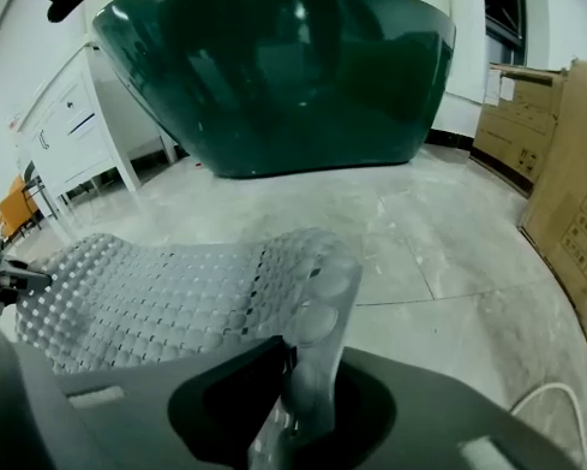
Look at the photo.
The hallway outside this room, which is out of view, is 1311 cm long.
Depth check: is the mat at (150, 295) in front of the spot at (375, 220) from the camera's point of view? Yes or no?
yes

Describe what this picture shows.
A gripper holds a translucent bumpy mat above a pale tiled floor, with a dark green bathtub ahead, a white cabinet on the left and cardboard boxes on the right.

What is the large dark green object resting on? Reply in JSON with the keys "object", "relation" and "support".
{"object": "dark green bathtub", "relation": "on", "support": "tiled floor"}

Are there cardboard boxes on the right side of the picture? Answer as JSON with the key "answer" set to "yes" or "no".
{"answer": "yes"}

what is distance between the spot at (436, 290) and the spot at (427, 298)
2.3 centimetres

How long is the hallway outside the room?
The hallway is 1311 cm long.

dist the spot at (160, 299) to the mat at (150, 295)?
2.8 centimetres

